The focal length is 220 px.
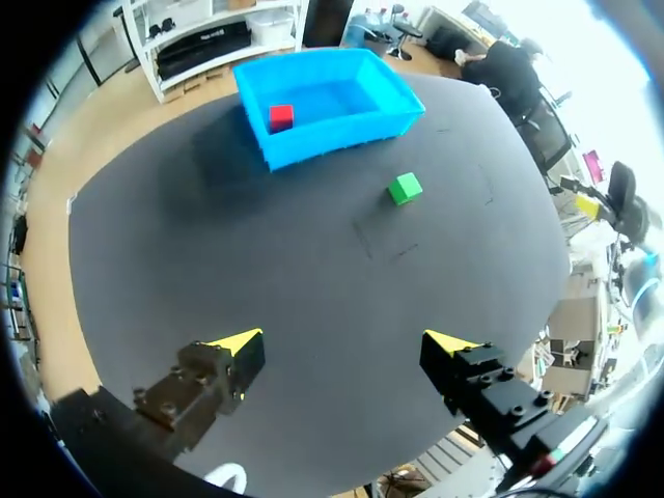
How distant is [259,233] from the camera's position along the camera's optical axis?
0.237 metres

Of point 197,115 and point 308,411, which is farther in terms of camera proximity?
point 197,115

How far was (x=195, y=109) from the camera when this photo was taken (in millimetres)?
241

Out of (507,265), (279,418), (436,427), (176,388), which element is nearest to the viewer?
(176,388)

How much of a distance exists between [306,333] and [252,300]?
70 millimetres

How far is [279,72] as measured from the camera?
23.1 centimetres

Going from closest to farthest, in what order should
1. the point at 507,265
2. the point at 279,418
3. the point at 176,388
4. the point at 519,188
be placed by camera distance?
the point at 176,388 → the point at 279,418 → the point at 507,265 → the point at 519,188

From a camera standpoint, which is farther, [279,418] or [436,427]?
[436,427]

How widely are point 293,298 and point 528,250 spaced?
0.478 meters

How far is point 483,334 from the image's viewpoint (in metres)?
0.281

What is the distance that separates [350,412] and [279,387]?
94mm

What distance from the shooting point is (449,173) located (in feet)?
1.038

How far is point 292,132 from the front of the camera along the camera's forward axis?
0.191m

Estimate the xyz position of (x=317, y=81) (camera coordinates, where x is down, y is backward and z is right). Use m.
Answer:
(-0.291, -0.282, -0.041)

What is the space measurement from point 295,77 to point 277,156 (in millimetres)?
168

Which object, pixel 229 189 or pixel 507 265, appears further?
pixel 507 265

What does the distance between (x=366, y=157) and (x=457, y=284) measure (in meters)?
0.223

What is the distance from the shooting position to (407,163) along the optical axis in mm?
297

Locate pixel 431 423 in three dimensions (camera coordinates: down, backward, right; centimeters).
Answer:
(26.3, -24.0, 13.7)

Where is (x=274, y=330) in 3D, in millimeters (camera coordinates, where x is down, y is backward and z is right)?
(85, -224, -75)

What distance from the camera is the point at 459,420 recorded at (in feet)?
0.820

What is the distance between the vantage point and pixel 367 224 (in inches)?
10.50

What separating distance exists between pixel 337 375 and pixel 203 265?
202 mm
